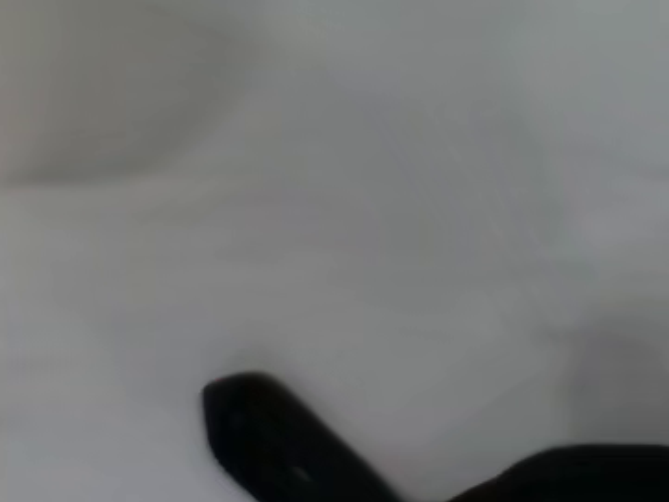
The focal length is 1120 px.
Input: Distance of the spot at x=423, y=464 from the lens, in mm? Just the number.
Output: 213
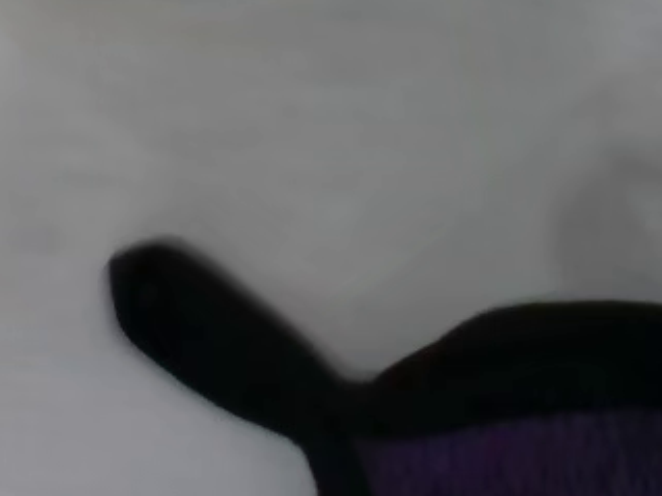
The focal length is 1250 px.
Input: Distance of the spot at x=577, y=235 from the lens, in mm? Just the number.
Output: 222
